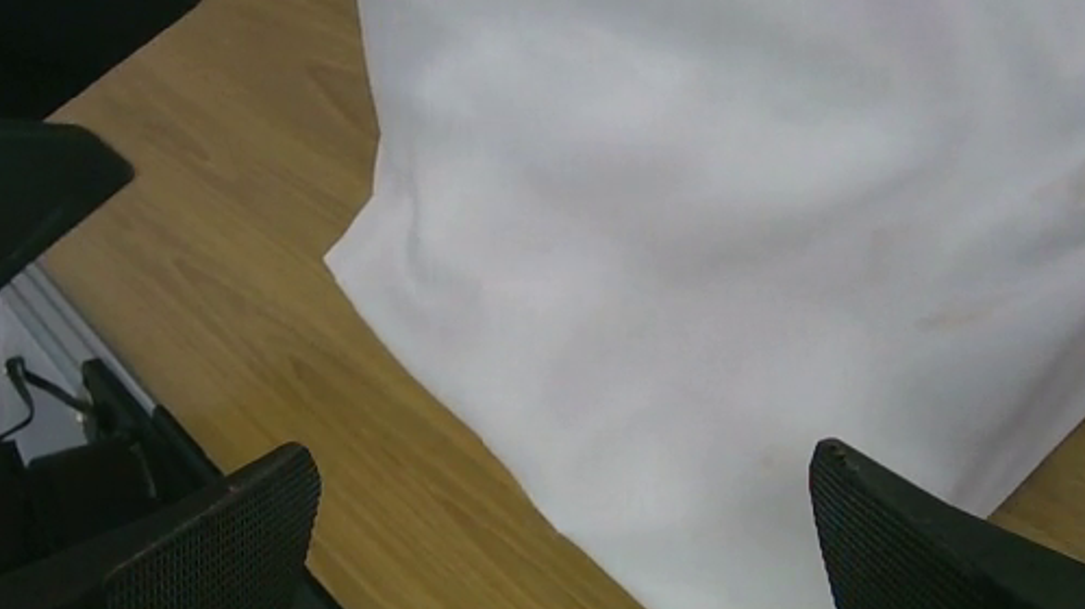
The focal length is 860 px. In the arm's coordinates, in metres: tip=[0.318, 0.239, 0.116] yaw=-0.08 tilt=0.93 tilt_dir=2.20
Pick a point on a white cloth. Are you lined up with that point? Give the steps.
White cloth: at (796, 135)
Going straight down, the gripper lands at: (777, 372)
Offset right in the picture ≈ 0.005 m
Offset up in the picture ≈ 0.055 m
Picture right, in the arm's axes = (cos(yaw), sin(yaw)) = (cos(-0.08), sin(-0.08)) = (0.997, -0.080)
Picture up, in the arm's axes = (-sin(yaw), cos(yaw)) = (0.080, 0.997)
Move = offset right * picture right + offset up * picture up = 0.005 * (0.997, -0.080) + 0.055 * (0.080, 0.997) = (0.009, 0.054) m
Target = tip + move = (0.318, 0.239) + (0.009, 0.054) = (0.327, 0.293) m
Length of the move = sqrt(0.009^2 + 0.054^2) = 0.055 m
Lined up (within 0.02 m)? 0.055 >= 0.02, so no
